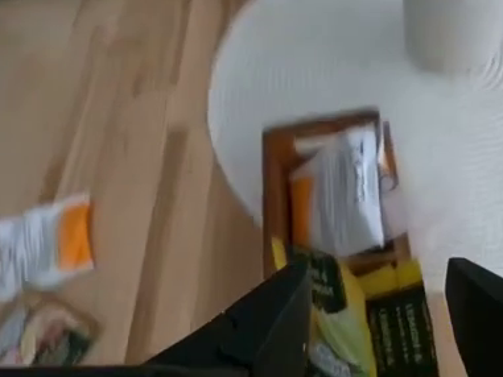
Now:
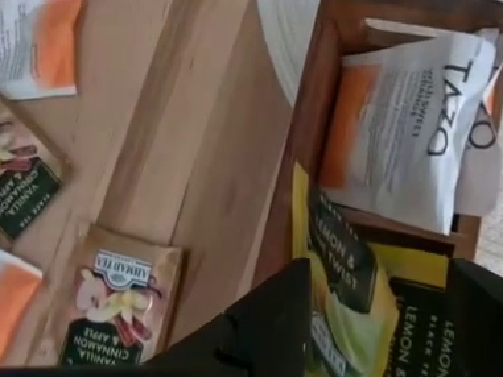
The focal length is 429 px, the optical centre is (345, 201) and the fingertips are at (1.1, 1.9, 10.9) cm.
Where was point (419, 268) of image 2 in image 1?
[381, 281]
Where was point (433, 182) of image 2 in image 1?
[363, 216]
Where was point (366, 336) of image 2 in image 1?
[351, 329]
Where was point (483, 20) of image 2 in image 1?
[361, 117]
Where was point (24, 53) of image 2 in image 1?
[48, 251]
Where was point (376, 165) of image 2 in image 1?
[328, 226]
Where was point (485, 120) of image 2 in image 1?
[385, 174]
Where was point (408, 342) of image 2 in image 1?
[388, 334]
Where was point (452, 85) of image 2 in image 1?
[355, 158]
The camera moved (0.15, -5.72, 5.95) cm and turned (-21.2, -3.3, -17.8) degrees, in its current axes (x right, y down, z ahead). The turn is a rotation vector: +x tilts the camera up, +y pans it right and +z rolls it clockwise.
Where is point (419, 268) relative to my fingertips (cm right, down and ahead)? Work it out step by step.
Same point in image 1: (381, 281)
Lens distortion: small
Without the rotation = (381, 281) rotated by (21.2, 3.3, 17.8) degrees = (404, 134)
Disparity in y = 134 - 268 = -134 px
Pixels from centre = 134 - 201 = -67 px
Depth = (focal length × move down - pixels from centre × move ahead) / disparity = (429 × (-5.72) - (-67) × 5.95) / (-134) = (-2453.88 - (-398.65)) / (-134) = -2055.23 / (-134) = 15.3 cm
Right of the camera = (x - centre x) × depth / focal length = (419 - 345) × 15.3 / 429 = 2.6 cm
Down from the camera = (y - centre y) × depth / focal length = (268 - 201) × 15.3 / 429 = 2.4 cm
Offset = (right, down, depth) - fingertips = (2.6, 2.4, 15.3) - (1.1, 1.9, 10.9) = (1.5, 0.5, 4.4) cm
Between the fingers? no
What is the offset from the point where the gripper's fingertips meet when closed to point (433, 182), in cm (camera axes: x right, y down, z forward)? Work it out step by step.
Same point in image 1: (363, 216)
Lens distortion: small
Without the rotation = (363, 216) rotated by (21.2, 3.3, 17.8) degrees = (409, 63)
Disparity in y = 63 - 182 = -119 px
Pixels from centre = 63 - 201 = -138 px
Depth = (focal length × move down - pixels from centre × move ahead) / disparity = (429 × (-5.72) - (-138) × 5.95) / (-119) = (-2453.88 - (-821.1)) / (-119) = -1632.78 / (-119) = 13.7 cm
Right of the camera = (x - centre x) × depth / focal length = (433 - 345) × 13.7 / 429 = 2.8 cm
Down from the camera = (y - centre y) × depth / focal length = (182 - 201) × 13.7 / 429 = -0.6 cm
Offset = (right, down, depth) - fingertips = (2.8, -0.6, 13.7) - (1.1, 1.9, 10.9) = (1.7, -2.5, 2.8) cm
Between the fingers? no
